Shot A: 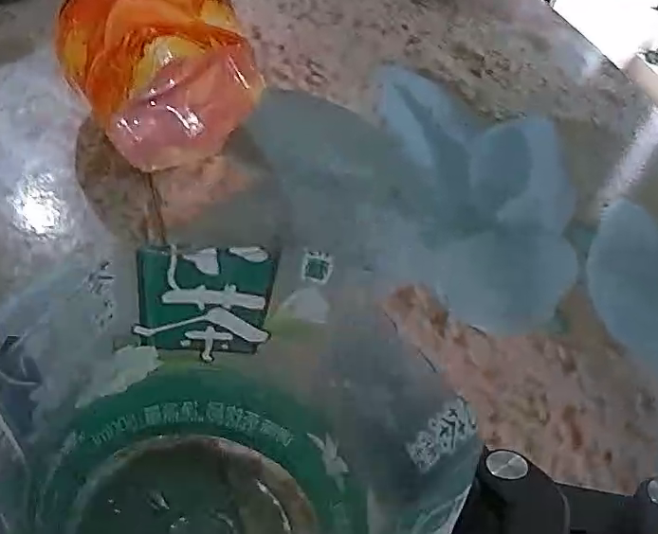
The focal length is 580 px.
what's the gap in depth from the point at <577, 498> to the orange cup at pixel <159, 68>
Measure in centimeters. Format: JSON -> {"value_cm": 7.4}
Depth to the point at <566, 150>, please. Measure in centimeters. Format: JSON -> {"value_cm": 27.4}
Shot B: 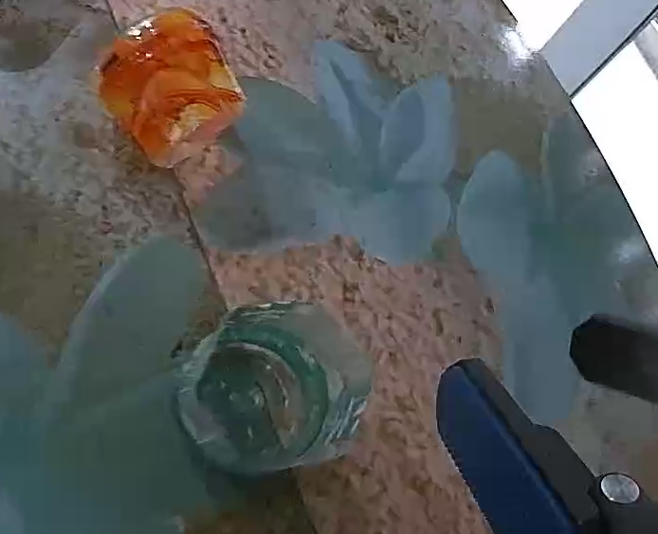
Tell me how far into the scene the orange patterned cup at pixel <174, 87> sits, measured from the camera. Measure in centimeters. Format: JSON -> {"value_cm": 24.7}
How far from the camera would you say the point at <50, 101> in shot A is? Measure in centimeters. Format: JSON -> {"value_cm": 21.2}
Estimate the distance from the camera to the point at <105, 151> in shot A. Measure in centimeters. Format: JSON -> {"value_cm": 20.0}
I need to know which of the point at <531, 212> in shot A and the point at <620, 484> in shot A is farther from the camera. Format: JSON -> {"value": "point at <531, 212> in shot A"}
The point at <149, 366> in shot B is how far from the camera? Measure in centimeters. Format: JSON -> {"value_cm": 25.9}
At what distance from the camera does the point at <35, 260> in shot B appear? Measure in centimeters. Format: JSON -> {"value_cm": 25.4}
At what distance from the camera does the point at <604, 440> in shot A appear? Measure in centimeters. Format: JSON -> {"value_cm": 17.4}
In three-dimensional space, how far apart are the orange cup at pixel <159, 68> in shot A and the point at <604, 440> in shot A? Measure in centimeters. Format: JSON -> {"value_cm": 18.4}
